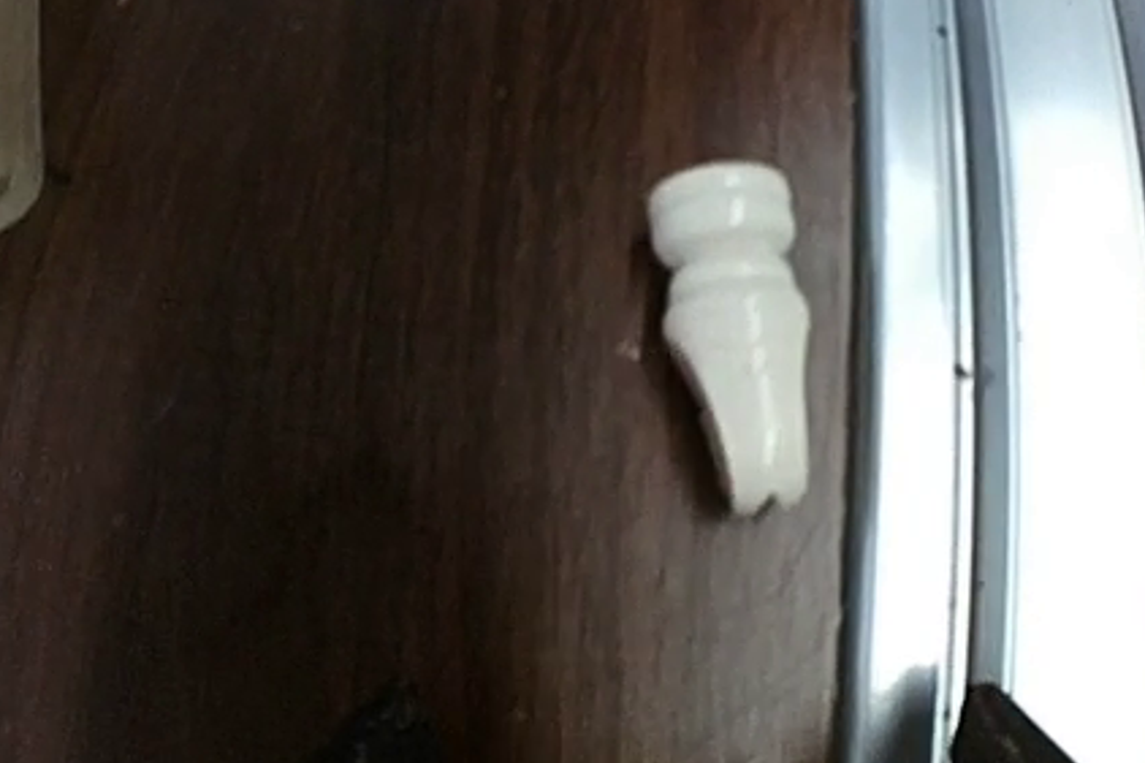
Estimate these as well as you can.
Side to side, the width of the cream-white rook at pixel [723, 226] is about 1.7 cm.
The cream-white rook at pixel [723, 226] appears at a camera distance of 11.1 cm.
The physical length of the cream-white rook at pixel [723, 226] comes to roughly 4.2 cm.
